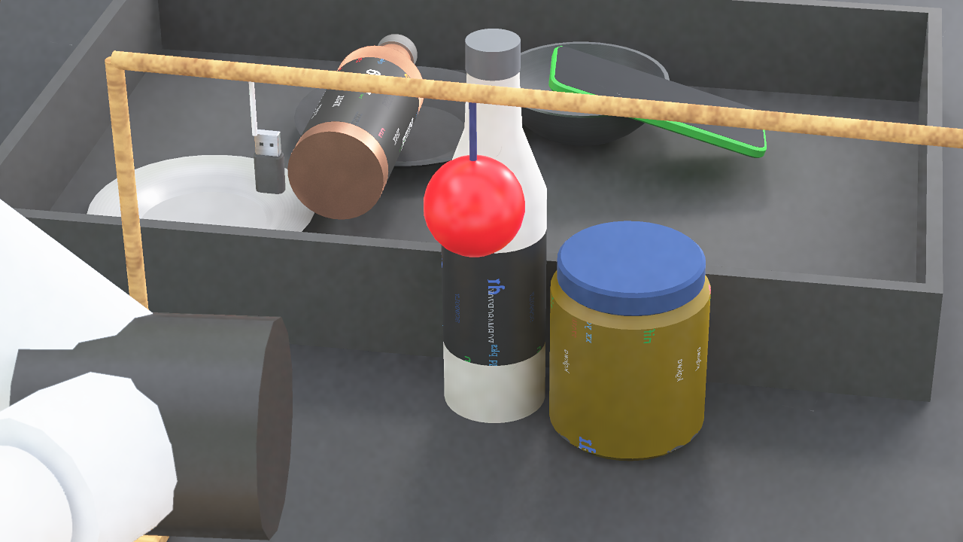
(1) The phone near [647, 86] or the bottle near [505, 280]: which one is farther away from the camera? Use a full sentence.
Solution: Of the phone near [647, 86] and the bottle near [505, 280], the more distant from the viewpoint is the phone.
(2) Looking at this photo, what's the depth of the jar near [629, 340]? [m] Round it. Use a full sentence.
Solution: From the lens, the jar near [629, 340] is about 1.2 m away.
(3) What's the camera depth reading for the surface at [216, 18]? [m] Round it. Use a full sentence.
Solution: The distance from the camera to the surface at [216, 18] is 1.7 m.
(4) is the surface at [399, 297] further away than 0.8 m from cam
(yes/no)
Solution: Yes.
